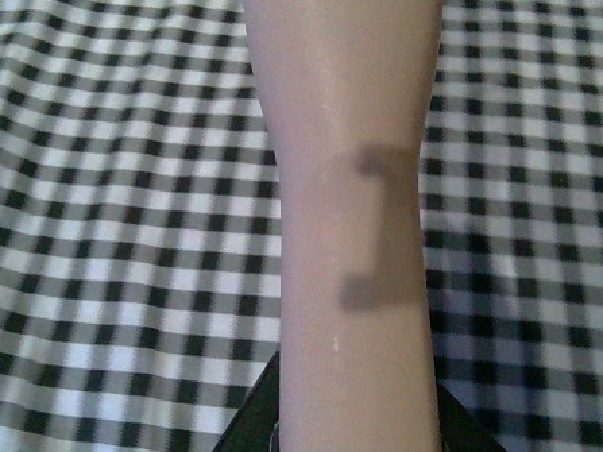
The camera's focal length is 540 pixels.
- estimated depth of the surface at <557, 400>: 22 cm
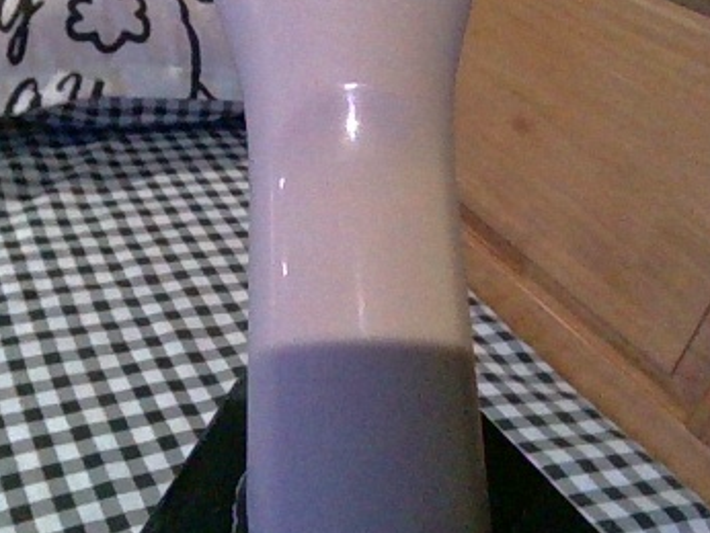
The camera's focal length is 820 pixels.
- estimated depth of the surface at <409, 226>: 8 cm
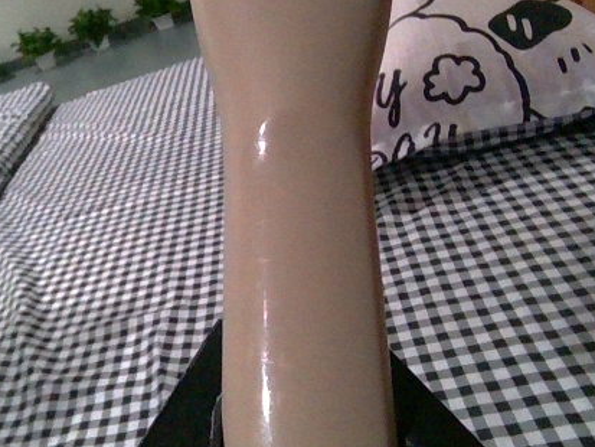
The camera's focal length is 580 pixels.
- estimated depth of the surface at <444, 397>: 49 cm
